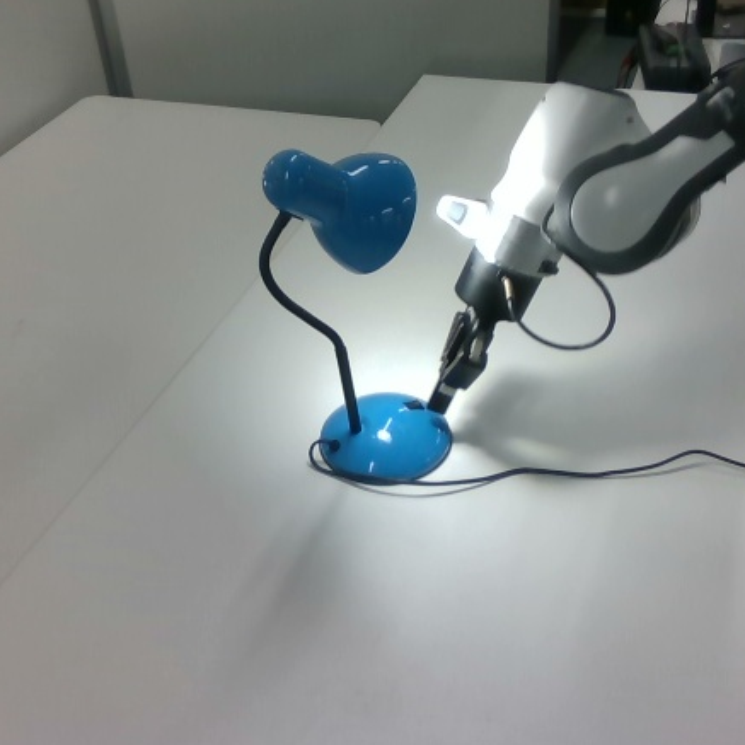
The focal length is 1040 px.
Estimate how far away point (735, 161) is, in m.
0.80
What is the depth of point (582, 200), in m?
0.84
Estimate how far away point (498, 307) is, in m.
0.99
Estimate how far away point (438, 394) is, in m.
1.05
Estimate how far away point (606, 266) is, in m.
0.85
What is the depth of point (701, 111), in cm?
80.3
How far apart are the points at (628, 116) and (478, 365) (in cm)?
26.2
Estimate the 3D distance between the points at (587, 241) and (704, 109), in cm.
13.3
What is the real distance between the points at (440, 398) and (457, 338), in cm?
6.9
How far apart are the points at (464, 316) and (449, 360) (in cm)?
4.8
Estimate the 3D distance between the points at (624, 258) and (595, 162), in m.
0.08
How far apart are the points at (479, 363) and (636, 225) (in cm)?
22.4
